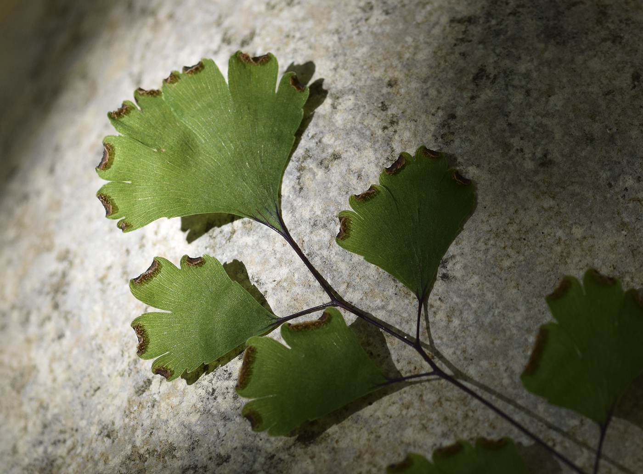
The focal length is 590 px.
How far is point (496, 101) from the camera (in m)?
0.045
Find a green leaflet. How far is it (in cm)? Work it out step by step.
Position in the image: (202, 144)
Endpoints: (98, 197), (307, 93)
Apparent size = √((307 - 98)² + (197 - 93)²) = 233 px
Real size ≈ 1.8 cm
Depth = focal length × real size / apparent size = 590 × 1.8 / 233 = 4.6 cm
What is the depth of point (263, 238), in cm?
4.8
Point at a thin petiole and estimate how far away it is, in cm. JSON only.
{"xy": [299, 314], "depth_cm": 4.3}
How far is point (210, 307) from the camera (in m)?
0.044
